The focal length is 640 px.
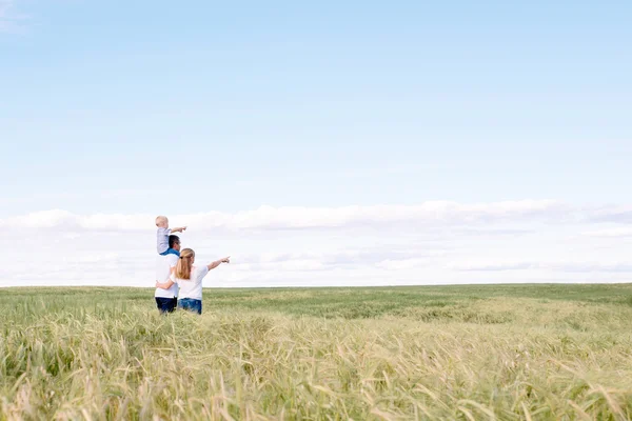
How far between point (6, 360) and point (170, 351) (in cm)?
181

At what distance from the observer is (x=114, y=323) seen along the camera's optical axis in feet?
28.8

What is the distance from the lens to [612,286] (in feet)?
116

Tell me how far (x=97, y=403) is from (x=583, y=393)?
3507 mm

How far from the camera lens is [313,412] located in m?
4.46

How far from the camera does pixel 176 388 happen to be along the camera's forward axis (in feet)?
15.6

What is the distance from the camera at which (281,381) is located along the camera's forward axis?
5.27 meters

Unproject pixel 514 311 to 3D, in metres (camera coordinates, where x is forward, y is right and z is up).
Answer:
(20.23, 6.26, -3.17)

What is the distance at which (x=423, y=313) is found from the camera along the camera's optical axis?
64.7 feet

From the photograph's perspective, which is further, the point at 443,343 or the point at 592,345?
the point at 592,345

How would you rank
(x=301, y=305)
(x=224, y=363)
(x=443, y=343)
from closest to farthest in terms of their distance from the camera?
(x=224, y=363), (x=443, y=343), (x=301, y=305)

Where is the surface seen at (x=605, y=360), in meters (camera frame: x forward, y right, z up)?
(8.39, 3.78, -1.96)

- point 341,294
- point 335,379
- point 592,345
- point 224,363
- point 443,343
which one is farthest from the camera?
point 341,294

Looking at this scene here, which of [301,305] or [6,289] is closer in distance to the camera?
[301,305]

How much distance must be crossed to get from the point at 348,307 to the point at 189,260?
33.4 feet

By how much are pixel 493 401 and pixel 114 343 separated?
451 cm

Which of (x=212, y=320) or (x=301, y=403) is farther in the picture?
(x=212, y=320)

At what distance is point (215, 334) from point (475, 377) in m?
4.46

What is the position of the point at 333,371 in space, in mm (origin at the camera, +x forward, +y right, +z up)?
(5863, 159, -1468)

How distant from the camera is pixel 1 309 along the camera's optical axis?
35.7 ft

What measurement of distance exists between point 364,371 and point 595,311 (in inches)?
665

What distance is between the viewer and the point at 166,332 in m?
8.73

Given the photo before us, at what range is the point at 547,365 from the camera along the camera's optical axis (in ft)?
22.0
